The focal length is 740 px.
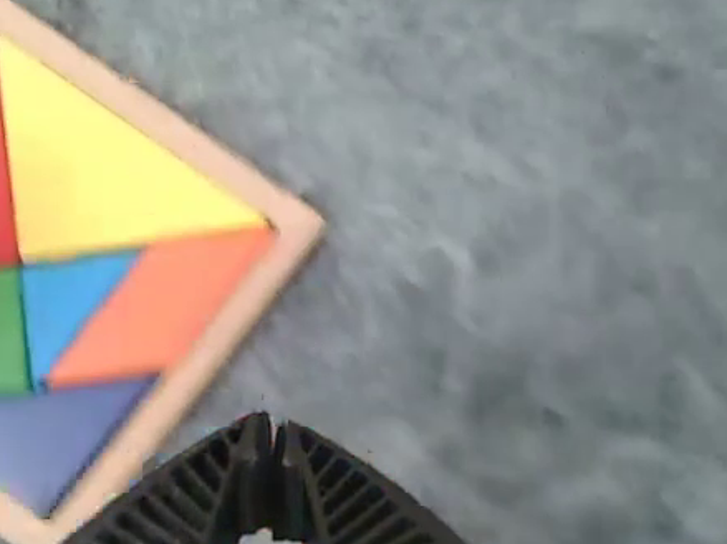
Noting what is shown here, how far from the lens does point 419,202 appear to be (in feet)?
0.719

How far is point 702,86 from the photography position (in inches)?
9.15

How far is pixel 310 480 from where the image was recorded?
11.0 cm

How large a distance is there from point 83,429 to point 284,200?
0.082m

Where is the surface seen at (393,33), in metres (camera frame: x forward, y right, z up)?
(0.229, 0.009, 0.071)

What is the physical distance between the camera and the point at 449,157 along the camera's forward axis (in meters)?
0.222

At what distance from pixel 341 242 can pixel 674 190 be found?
9.9cm

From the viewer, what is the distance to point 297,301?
0.212 m

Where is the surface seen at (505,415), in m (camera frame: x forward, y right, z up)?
(0.210, 0.040, -0.041)

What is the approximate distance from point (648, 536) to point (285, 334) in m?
0.115

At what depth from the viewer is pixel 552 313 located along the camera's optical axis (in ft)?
0.708

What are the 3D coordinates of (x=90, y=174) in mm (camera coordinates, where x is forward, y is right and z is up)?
(205, -75, 27)

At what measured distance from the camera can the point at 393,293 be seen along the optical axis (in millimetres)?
214

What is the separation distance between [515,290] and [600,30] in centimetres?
8.4

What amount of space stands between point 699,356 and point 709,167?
5.6 centimetres

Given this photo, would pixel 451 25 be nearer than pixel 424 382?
No

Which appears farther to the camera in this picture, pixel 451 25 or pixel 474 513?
pixel 451 25

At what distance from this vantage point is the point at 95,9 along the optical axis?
0.225 meters

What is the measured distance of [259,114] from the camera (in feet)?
0.728

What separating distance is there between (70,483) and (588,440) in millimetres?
141
